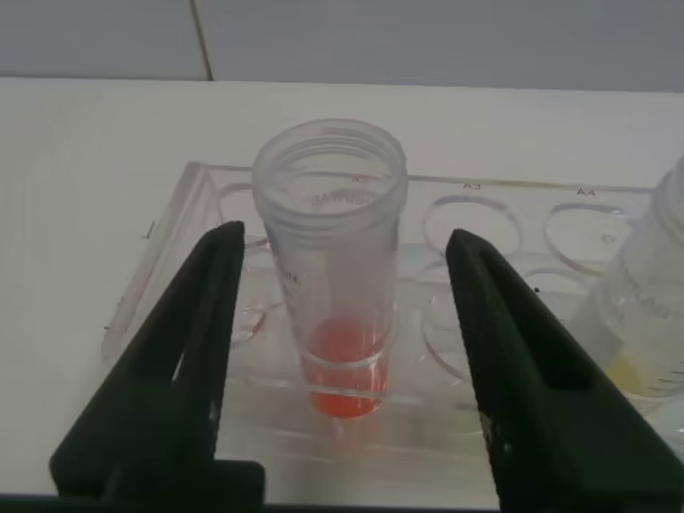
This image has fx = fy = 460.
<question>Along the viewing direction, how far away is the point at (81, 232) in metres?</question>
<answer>~0.243 meters</answer>
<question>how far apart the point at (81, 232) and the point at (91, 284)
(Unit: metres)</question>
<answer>~0.039 meters</answer>
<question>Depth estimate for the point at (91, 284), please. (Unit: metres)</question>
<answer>~0.221 meters</answer>
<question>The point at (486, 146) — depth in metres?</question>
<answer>~0.286 meters</answer>
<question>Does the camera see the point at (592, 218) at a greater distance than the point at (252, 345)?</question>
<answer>yes</answer>
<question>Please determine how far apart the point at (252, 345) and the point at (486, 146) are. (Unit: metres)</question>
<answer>~0.186 meters</answer>
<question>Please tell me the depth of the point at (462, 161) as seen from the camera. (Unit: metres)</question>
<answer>~0.277 meters</answer>
